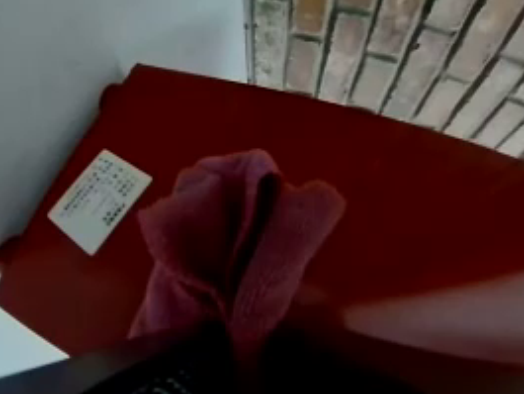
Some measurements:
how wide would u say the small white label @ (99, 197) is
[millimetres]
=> 50
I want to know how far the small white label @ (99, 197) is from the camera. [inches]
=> 5.9
